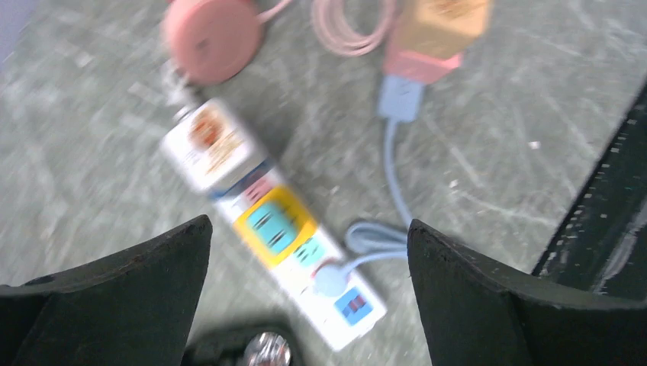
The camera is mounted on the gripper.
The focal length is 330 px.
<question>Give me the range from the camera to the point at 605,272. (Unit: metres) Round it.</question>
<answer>Its depth is about 0.38 m.</answer>
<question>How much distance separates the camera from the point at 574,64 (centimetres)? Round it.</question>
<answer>39 cm, roughly.</answer>
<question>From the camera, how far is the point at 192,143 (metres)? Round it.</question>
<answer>Around 0.26 m.</answer>
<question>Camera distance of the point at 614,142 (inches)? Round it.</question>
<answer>Approximately 15 in.</answer>
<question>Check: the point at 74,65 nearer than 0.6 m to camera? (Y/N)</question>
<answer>Y</answer>
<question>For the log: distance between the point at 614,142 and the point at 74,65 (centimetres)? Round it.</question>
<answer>I get 67 cm.</answer>
